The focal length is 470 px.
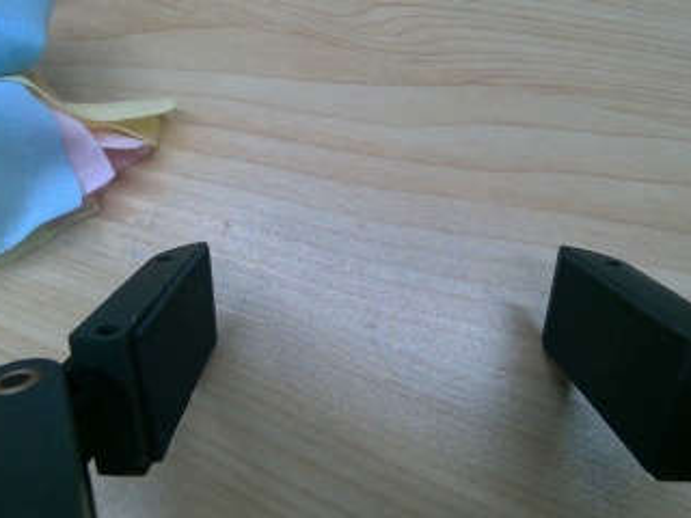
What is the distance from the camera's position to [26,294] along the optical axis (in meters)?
0.11

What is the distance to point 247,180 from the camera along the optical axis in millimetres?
123

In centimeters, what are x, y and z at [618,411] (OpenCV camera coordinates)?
(4.2, 2.3, 7.2)

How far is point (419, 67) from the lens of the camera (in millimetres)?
143

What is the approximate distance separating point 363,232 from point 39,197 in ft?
0.25

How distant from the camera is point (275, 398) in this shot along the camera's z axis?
0.317 ft

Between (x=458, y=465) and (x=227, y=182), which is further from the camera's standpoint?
(x=227, y=182)

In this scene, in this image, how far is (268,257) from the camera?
0.11 metres

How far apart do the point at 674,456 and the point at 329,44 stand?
136 millimetres

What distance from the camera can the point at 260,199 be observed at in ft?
0.39

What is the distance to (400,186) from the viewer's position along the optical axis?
122mm

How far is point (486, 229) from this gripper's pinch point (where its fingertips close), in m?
0.03

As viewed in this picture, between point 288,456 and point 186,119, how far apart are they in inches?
3.73

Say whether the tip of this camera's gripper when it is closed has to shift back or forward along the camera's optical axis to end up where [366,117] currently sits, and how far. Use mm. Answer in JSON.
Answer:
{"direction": "forward", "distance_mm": 21}

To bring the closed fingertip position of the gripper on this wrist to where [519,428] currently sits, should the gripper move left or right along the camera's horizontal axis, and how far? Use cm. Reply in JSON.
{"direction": "right", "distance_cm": 2.7}

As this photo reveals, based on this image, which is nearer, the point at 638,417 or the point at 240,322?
the point at 638,417

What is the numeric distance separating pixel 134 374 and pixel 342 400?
4.7cm

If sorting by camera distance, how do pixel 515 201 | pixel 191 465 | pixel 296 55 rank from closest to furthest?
pixel 191 465 → pixel 515 201 → pixel 296 55

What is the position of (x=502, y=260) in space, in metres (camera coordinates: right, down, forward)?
(0.037, 0.000, 0.112)

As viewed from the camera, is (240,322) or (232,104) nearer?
(240,322)

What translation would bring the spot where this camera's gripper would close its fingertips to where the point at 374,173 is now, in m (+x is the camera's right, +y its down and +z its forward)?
(0.000, -0.029, 0.011)

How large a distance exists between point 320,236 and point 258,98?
51mm

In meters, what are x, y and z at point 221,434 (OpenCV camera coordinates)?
(-0.025, 0.035, 0.093)

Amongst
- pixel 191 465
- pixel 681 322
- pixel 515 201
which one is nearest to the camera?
pixel 681 322

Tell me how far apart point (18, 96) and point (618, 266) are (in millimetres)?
129

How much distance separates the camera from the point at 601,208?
119mm

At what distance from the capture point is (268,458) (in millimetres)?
91
